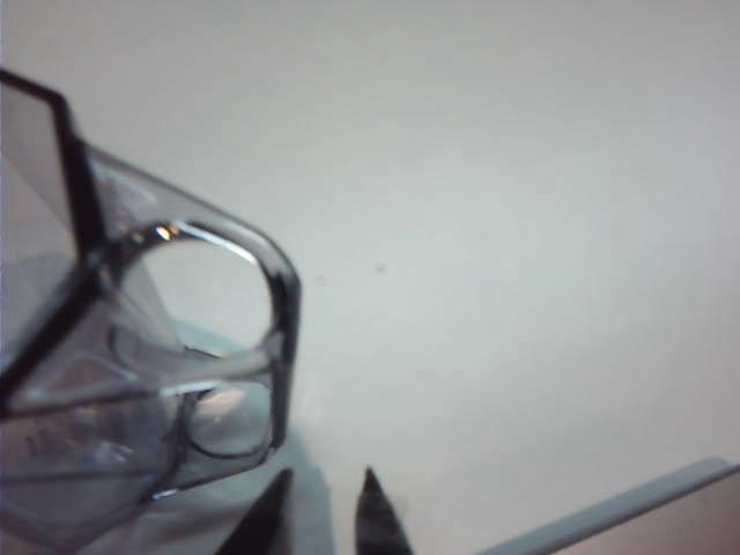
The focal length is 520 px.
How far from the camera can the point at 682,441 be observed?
0.174 metres

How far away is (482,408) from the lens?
0.564 ft

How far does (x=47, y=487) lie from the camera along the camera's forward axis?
0.147 metres

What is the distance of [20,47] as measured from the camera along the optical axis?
225mm

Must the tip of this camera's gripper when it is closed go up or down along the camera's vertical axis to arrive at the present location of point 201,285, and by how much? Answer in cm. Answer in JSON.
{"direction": "up", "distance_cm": 3.6}

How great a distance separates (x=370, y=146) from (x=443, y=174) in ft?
0.107

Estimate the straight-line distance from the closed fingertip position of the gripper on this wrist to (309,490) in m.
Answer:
0.066

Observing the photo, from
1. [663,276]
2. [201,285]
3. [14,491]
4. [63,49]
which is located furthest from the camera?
[63,49]

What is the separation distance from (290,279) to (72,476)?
87 millimetres

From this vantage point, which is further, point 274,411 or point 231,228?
point 231,228

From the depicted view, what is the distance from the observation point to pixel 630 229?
0.701ft

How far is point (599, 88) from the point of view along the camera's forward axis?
0.826ft

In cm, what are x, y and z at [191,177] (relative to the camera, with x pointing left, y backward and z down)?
(7.3, -20.3, -3.9)

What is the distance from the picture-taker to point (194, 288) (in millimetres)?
181

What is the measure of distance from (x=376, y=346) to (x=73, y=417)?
0.305 feet

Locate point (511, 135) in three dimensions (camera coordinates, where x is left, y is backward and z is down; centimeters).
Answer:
(-5.8, -23.1, -6.3)

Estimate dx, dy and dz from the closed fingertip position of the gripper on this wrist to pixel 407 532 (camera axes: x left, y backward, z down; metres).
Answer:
(-0.017, -0.057, 0.035)

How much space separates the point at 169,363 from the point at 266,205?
0.069 m

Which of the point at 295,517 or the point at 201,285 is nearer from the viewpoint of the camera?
the point at 295,517

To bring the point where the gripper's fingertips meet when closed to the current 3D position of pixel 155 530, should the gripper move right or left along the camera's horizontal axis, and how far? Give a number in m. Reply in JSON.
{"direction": "left", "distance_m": 0.053}

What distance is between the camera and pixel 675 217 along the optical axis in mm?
219

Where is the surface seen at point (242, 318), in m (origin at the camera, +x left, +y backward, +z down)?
(0.047, -0.178, 0.013)

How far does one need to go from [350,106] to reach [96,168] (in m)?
0.105

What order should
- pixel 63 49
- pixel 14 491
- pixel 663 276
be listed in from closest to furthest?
1. pixel 14 491
2. pixel 663 276
3. pixel 63 49

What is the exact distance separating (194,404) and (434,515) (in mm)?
80

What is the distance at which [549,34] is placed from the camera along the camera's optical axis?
0.877 feet
